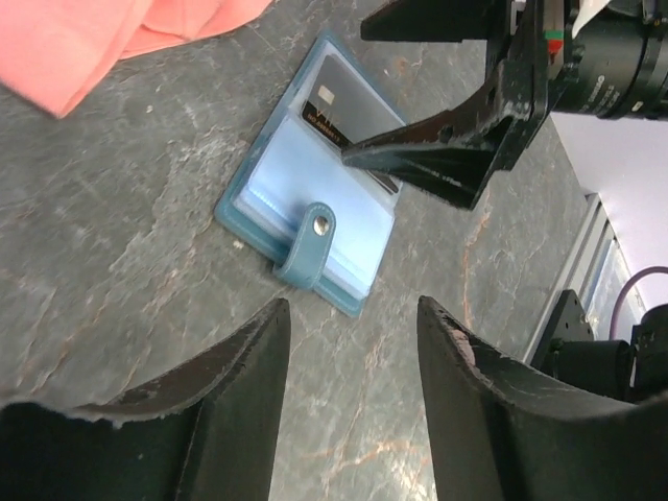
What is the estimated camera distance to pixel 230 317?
0.719 feet

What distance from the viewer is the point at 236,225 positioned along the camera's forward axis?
22.5 centimetres

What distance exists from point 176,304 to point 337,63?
0.614 ft

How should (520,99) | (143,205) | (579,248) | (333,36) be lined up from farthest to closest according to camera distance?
(579,248), (333,36), (143,205), (520,99)

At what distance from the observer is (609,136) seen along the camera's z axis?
549 millimetres

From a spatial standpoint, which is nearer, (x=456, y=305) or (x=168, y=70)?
(x=168, y=70)

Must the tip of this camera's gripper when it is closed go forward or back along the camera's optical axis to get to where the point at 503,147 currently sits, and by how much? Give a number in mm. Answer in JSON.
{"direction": "forward", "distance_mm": 37}

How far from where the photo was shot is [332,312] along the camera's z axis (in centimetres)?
26.1

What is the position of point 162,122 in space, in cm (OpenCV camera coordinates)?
(-8.0, -6.0, 21.5)

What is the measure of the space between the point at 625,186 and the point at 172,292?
0.60 metres

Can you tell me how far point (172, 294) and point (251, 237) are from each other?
0.05m

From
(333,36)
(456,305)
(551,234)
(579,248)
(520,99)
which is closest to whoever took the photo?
(520,99)

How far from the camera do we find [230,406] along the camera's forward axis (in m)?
0.08

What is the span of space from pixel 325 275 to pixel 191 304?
0.07 m

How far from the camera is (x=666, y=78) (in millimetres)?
189

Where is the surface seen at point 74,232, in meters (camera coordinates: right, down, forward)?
(-0.103, -0.007, 0.183)

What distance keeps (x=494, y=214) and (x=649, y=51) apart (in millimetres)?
227

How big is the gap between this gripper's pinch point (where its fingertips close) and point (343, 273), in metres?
0.11

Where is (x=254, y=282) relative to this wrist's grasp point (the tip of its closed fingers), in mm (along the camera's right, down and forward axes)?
(-46, -3, 82)

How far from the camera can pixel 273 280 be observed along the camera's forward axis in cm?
24.0

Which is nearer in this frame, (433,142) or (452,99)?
(433,142)

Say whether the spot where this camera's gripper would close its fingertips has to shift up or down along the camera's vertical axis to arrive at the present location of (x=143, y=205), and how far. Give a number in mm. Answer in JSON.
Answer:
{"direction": "up", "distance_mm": 39}

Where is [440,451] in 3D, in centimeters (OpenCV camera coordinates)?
(2.5, 4.7, 10.4)

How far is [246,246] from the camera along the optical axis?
0.23m

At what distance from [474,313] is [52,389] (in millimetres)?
283

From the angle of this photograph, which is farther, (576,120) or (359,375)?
(576,120)

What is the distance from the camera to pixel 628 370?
1.152ft
